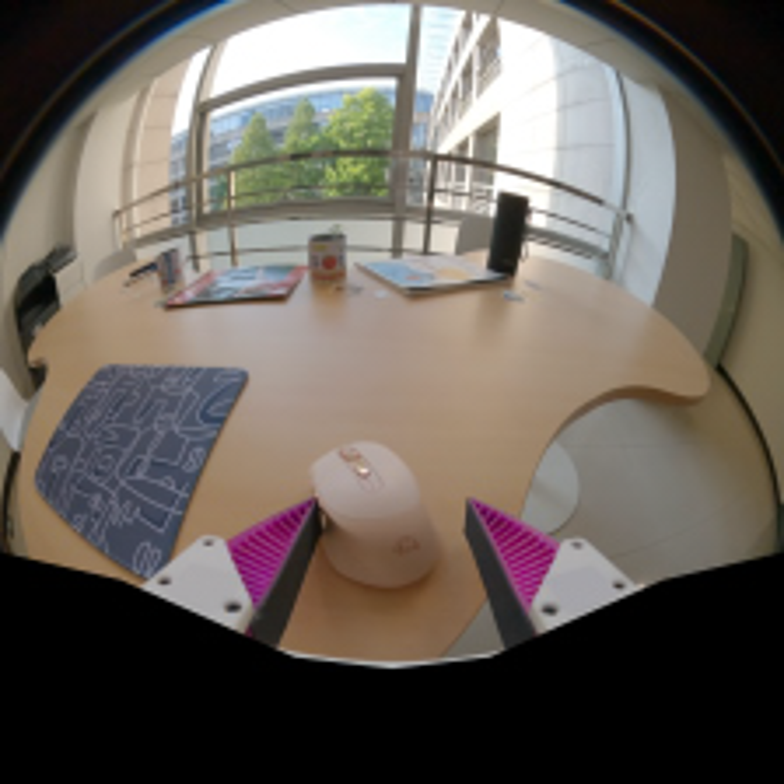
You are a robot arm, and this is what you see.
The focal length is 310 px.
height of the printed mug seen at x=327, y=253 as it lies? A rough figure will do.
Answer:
around 82mm
